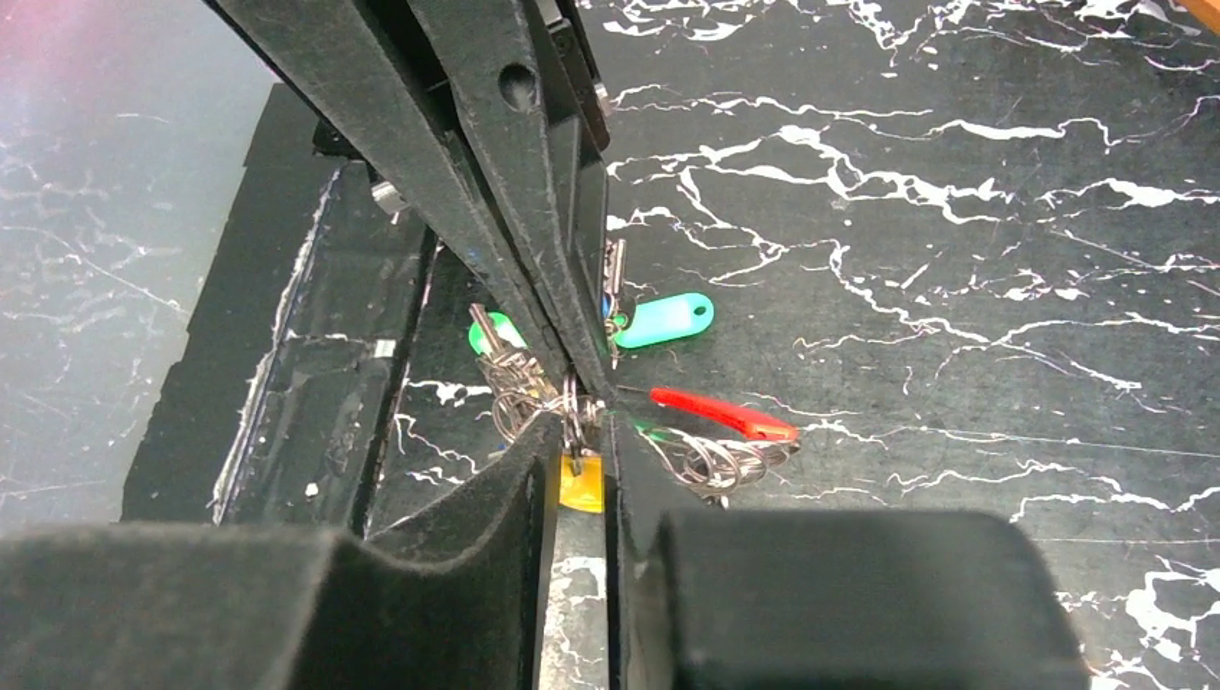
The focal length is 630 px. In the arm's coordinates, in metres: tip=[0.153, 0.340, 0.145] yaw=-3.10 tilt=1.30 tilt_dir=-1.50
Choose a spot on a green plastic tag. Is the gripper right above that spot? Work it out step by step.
Green plastic tag: at (675, 316)
Spot straight below the gripper: (622, 516)
Offset right in the picture ~ 0.027 m
Offset up in the picture ~ 0.087 m
Picture right, in the arm's axes = (cos(yaw), sin(yaw)) = (cos(-3.10), sin(-3.10)) = (-0.999, -0.042)
Picture up, in the arm's axes = (-sin(yaw), cos(yaw)) = (0.042, -0.999)
Move = offset right * picture right + offset up * picture up = 0.027 * (-0.999, -0.042) + 0.087 * (0.042, -0.999) = (-0.023, -0.088) m
Target = tip + move = (0.153, 0.340) + (-0.023, -0.088) = (0.130, 0.252) m
Distance to move = sqrt((-0.023)**2 + (-0.088)**2) = 0.091 m
Lined up (within 0.02 m)? 0.091 >= 0.02, so no
